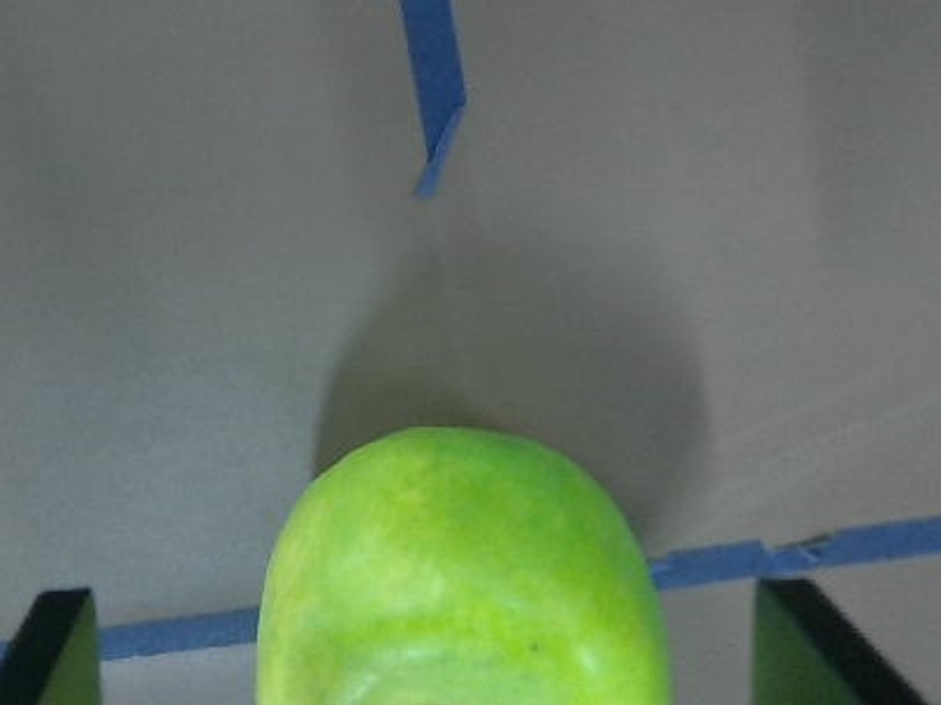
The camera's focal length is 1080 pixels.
- In the end effector frame, what up/down move lines me up with the apple seen at x=460, y=624? Tell me briefly.
- Looks like 1.2 cm down.
- how much left or right till im lined up with the apple seen at x=460, y=624
Tell me briefly.
- From here, 0.8 cm right.
